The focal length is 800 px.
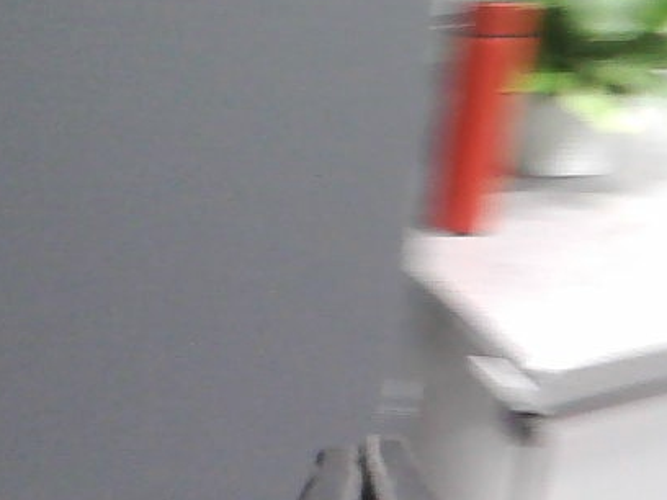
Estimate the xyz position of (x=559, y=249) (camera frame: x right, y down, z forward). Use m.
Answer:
(0.248, -0.001, 0.868)

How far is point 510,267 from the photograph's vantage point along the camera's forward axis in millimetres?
825

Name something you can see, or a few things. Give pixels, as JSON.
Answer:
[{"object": "red bottle", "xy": [483, 113]}, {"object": "potted green plant", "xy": [595, 15]}]

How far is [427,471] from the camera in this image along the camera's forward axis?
2.816 feet

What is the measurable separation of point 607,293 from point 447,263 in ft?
0.536

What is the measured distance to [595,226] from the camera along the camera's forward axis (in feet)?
3.030

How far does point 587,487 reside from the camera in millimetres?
749

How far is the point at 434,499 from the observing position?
9.4 cm

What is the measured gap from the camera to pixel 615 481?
0.761 meters

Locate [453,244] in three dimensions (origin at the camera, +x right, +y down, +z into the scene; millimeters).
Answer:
(133, -6, 877)

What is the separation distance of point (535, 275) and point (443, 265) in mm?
94

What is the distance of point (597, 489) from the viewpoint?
2.475 ft

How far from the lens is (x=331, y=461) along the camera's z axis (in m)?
0.105
